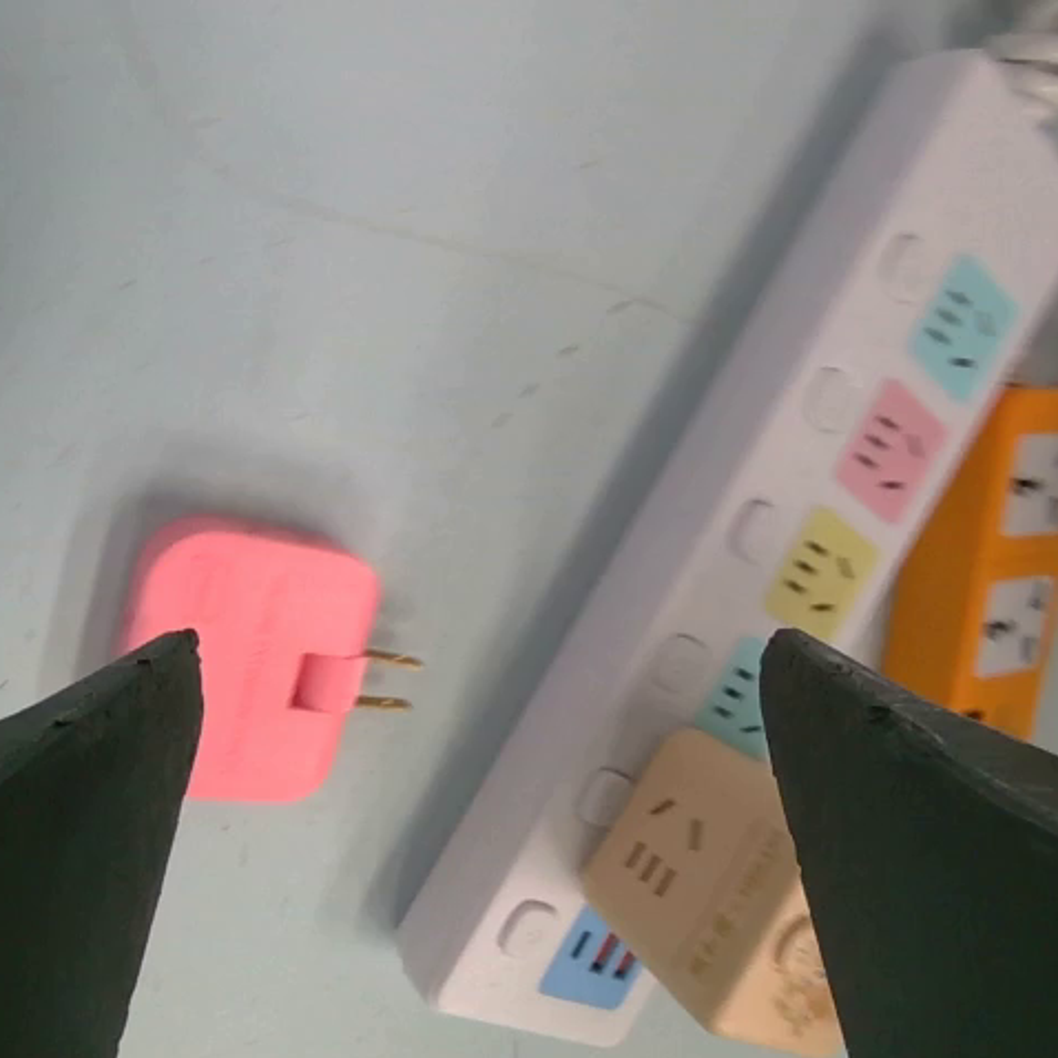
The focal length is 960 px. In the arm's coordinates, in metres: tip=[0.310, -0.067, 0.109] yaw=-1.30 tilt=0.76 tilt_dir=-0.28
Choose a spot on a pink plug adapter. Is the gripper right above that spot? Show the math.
Pink plug adapter: pixel (271, 592)
Where the gripper would land: (316, 535)
Error right in the picture ~ -0.012 m
Error up in the picture ~ -0.011 m
Picture right, in the arm's axes = (cos(yaw), sin(yaw)) = (cos(-1.30), sin(-1.30)) = (0.267, -0.964)
Picture up, in the arm's axes = (-sin(yaw), cos(yaw)) = (0.964, 0.267)
Move = error right * picture right + error up * picture up = -0.012 * (0.267, -0.964) + (-0.011) * (0.964, 0.267) = (-0.014, 0.009) m
Target = tip + move = (0.310, -0.067) + (-0.014, 0.009) = (0.296, -0.058) m
Distance to move = sqrt((-0.014)**2 + 0.009**2) = 0.017 m
Lined up (within 0.02 m)? 0.017 < 0.02, so yes
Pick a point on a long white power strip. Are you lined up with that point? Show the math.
Long white power strip: pixel (928, 260)
Where the gripper would land: (316, 535)
Error right in the picture ~ 0.170 m
Error up in the picture ~ 0.065 m
Picture right, in the arm's axes = (cos(yaw), sin(yaw)) = (cos(-1.30), sin(-1.30)) = (0.267, -0.964)
Picture up, in the arm's axes = (-sin(yaw), cos(yaw)) = (0.964, 0.267)
Move = error right * picture right + error up * picture up = 0.170 * (0.267, -0.964) + 0.065 * (0.964, 0.267) = (0.108, -0.147) m
Target = tip + move = (0.310, -0.067) + (0.108, -0.147) = (0.418, -0.214) m
Distance to move = sqrt(0.108**2 + (-0.147)**2) = 0.182 m
Lined up (within 0.02 m)? 0.182 >= 0.02, so no
